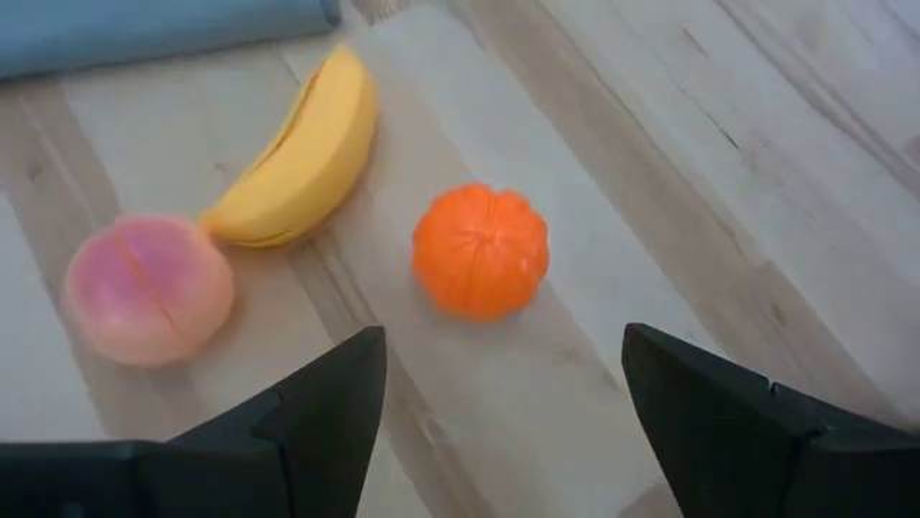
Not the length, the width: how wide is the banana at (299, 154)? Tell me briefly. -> Something like 3.5 centimetres.
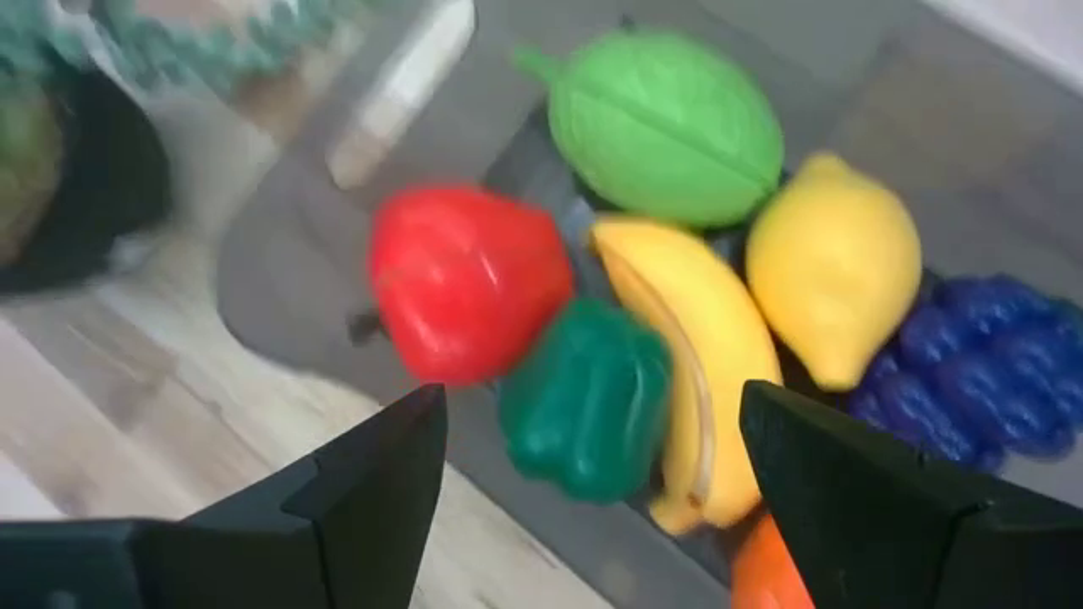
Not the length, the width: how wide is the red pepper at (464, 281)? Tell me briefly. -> Something like 5.3 centimetres.
